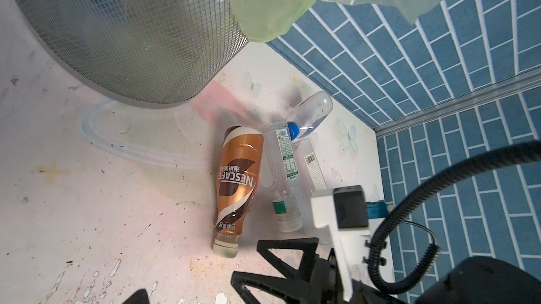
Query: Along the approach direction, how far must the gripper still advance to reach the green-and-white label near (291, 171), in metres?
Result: 0.233 metres.
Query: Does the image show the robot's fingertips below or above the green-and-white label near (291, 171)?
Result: The robot's fingertips appear below the green-and-white label near (291, 171) in the image.
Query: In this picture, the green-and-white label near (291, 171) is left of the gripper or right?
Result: I'd say right.
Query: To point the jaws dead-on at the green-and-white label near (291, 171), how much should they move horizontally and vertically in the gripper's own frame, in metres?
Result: Go 0.069 metres to the right and 0.051 metres down.
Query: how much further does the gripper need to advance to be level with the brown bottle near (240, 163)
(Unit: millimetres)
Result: 187 millimetres along the approach axis.
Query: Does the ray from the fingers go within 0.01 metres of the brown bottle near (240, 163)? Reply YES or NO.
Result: NO.
